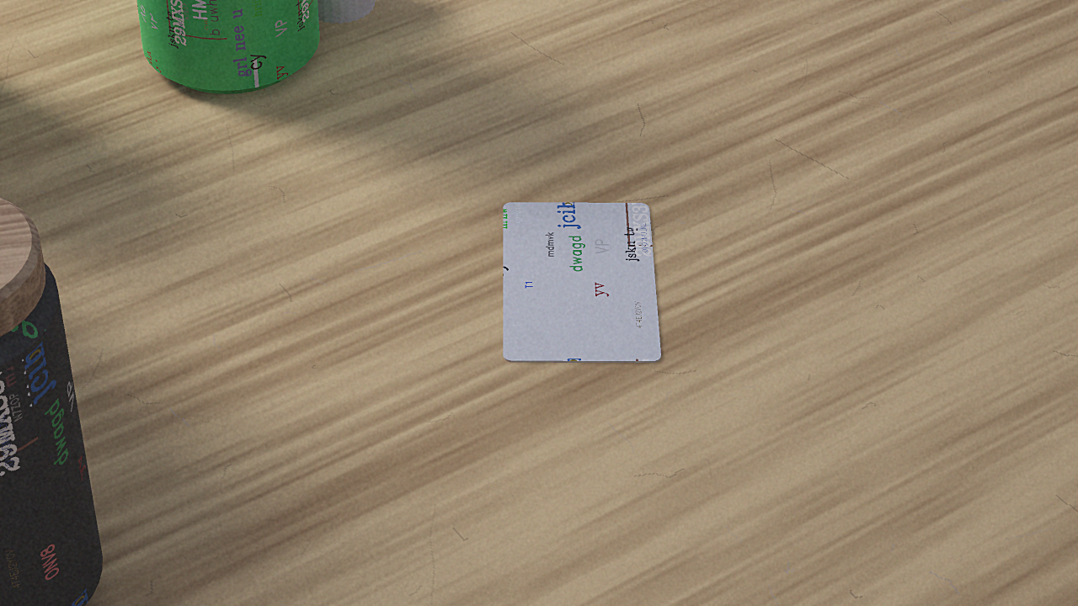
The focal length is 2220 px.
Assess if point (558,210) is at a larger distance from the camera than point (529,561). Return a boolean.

true

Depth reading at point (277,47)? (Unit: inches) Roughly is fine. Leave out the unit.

34

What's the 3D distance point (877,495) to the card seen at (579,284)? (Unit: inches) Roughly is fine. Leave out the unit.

5

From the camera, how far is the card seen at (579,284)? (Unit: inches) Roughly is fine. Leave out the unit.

31

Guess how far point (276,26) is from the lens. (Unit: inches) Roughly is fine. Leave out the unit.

33

